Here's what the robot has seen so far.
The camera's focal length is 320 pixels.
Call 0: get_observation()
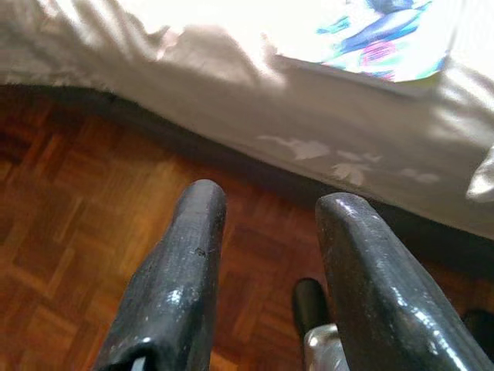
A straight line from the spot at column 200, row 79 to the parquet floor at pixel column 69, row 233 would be 68.9 cm long.
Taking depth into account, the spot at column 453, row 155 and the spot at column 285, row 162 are 23.0 cm apart.
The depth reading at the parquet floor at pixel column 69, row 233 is 85.6 cm.
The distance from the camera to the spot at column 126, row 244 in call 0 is 82.2 cm.
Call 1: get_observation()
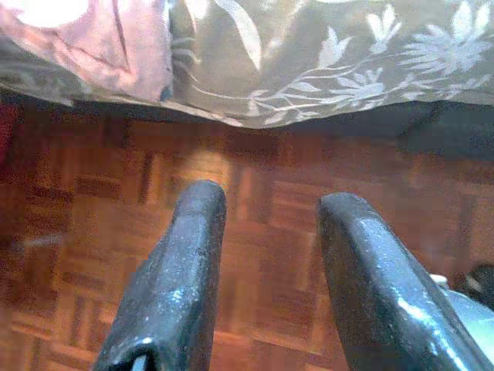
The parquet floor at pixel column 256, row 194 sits 72.7 cm from the camera.
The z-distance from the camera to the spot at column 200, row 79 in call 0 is 38.8 cm.
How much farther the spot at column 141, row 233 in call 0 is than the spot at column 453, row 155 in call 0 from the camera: 51.6 cm.
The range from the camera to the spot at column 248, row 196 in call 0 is 76.5 cm.
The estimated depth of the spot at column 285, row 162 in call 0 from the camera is 48.3 cm.
